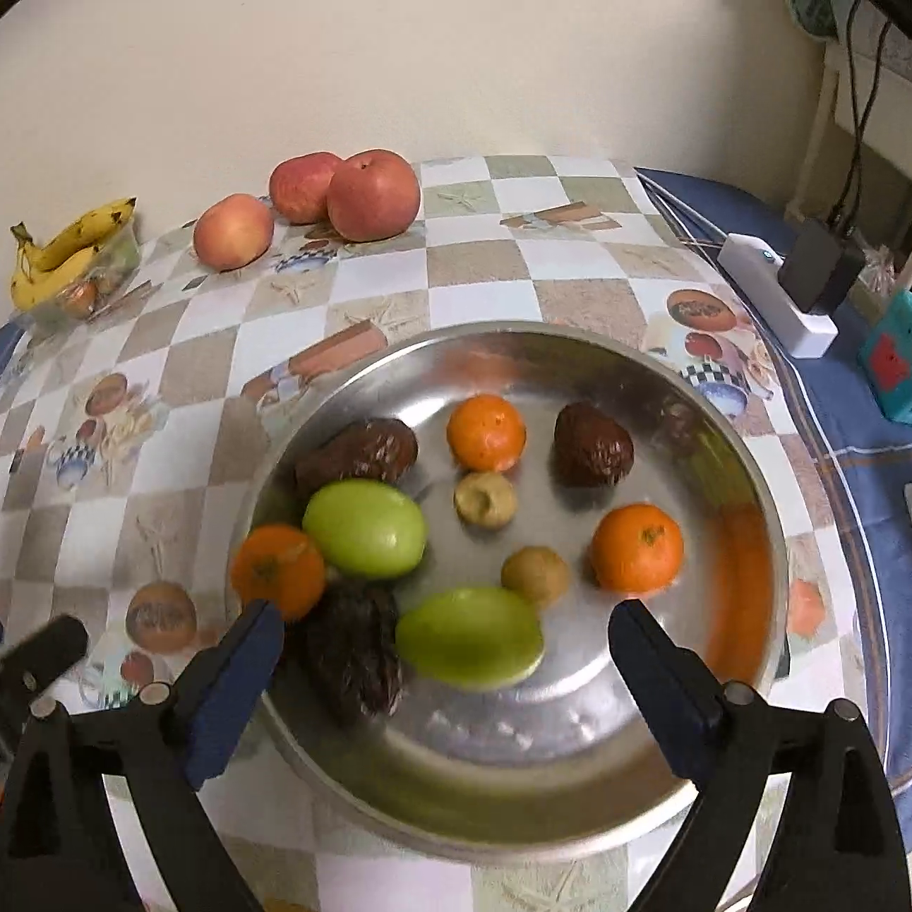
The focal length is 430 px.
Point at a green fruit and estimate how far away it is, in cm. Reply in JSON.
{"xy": [478, 639], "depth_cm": 14.1}
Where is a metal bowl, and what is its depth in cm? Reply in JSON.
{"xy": [552, 766], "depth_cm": 14.3}
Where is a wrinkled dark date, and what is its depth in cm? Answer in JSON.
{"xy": [352, 664], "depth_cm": 14.7}
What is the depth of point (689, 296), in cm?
23.5
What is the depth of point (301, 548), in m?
0.145
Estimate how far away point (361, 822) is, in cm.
11.4
